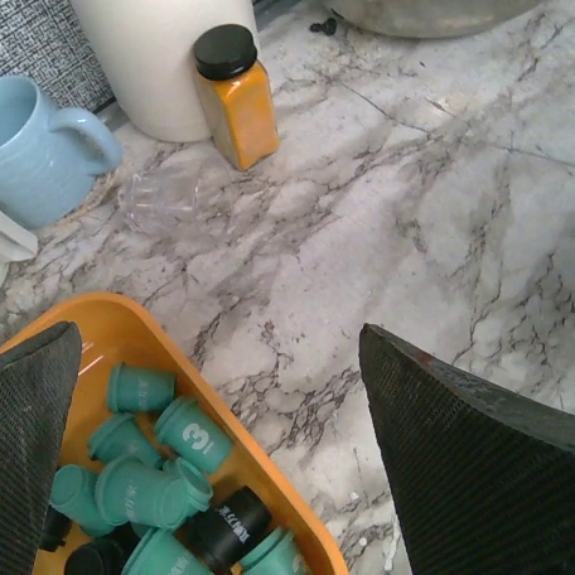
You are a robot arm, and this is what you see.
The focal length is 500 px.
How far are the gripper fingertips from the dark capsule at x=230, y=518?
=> 16.4 centimeters
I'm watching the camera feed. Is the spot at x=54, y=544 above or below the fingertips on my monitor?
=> below
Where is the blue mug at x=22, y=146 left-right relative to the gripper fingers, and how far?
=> left by 14.2 centimeters
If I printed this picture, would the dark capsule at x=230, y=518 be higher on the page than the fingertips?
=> no
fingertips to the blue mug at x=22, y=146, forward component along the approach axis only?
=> 22.3 centimeters
